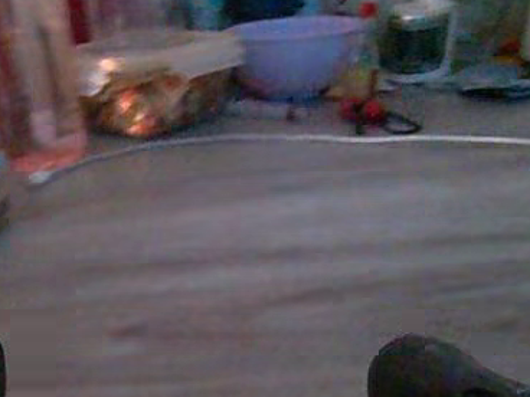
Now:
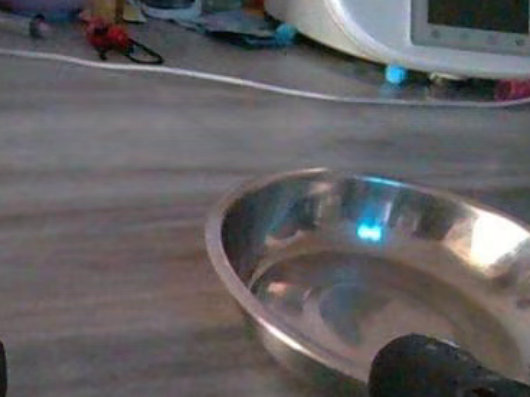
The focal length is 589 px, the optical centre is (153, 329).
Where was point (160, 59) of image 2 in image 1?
[417, 127]
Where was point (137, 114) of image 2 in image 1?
[408, 185]
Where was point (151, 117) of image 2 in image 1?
[422, 186]
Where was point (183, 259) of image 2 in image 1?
[490, 329]
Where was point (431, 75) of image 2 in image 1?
out of view
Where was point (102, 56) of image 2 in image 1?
[358, 131]
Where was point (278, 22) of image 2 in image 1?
out of view
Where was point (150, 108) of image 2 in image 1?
[419, 178]
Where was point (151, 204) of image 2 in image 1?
[445, 274]
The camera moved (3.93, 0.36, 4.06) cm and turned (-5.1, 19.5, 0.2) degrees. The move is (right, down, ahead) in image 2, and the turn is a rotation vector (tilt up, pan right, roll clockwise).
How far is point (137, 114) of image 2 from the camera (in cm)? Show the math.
Same point in image 1: (408, 185)
Lens distortion: small
Corrected for the turn = (408, 185) rotated by (5.1, -19.5, -0.2) degrees = (196, 141)
Parallax in x = 196 − 137 = 59 px
Pixels from centre = 196 − 153 = 43 px
Depth = (focal length × move right − pixels from centre × move ahead) ÷ parallax = (589 × 3.93 − 43 × 4.06) ÷ 59 = (2314.77 − 174.58) ÷ 59 = 2140.19 ÷ 59 = 36.3 cm
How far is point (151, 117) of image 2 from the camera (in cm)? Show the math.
Same point in image 1: (422, 186)
Lens distortion: small
Corrected for the turn = (422, 186) rotated by (5.1, -19.5, -0.2) degrees = (208, 144)
Parallax in x = 208 − 151 = 57 px
Pixels from centre = 208 − 153 = 55 px
Depth = (focal length × move right − pixels from centre × move ahead) ÷ parallax = (589 × 3.93 − 55 × 4.06) ÷ 57 = (2314.77 − 223.3) ÷ 57 = 2091.47 ÷ 57 = 36.7 cm
